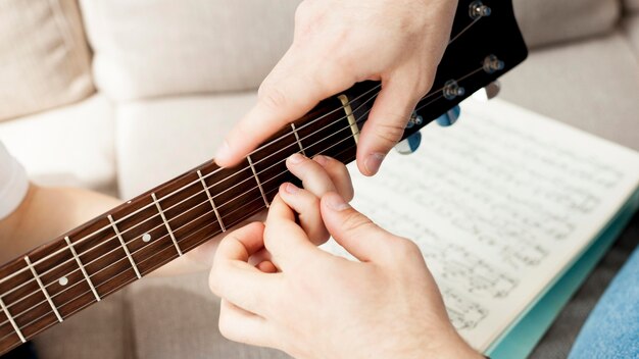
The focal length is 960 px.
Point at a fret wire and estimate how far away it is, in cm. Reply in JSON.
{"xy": [43, 289], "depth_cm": 62.4}
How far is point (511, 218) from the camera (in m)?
0.870
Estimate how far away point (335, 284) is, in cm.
56.7
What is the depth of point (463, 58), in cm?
70.6
